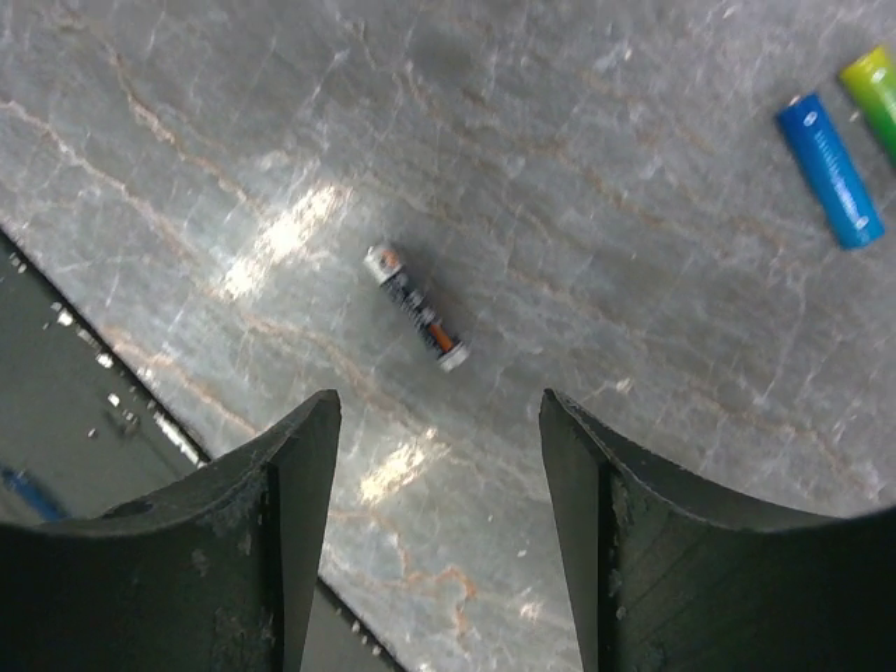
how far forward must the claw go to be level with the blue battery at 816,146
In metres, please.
0.046 metres
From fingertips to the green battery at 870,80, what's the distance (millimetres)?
138 millimetres
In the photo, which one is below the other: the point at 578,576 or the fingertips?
The point at 578,576
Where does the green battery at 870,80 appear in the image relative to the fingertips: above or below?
Above
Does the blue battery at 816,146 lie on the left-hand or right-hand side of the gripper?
Right
